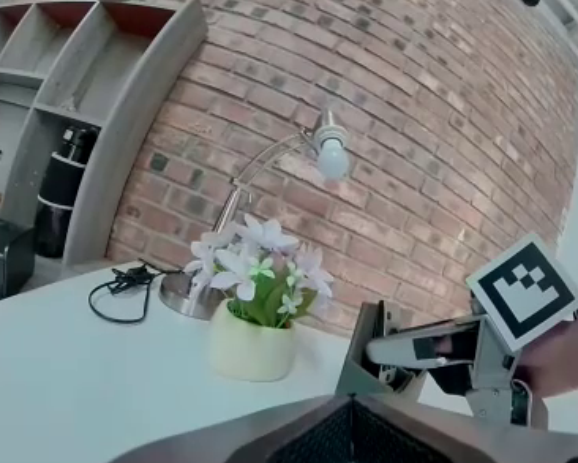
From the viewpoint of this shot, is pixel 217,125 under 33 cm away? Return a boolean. False
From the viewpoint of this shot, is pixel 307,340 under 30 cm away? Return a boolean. False
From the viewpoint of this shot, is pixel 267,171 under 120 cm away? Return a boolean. True
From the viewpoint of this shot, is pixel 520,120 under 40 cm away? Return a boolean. False
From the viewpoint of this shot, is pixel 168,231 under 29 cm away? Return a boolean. False
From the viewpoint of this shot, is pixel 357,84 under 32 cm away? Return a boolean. False
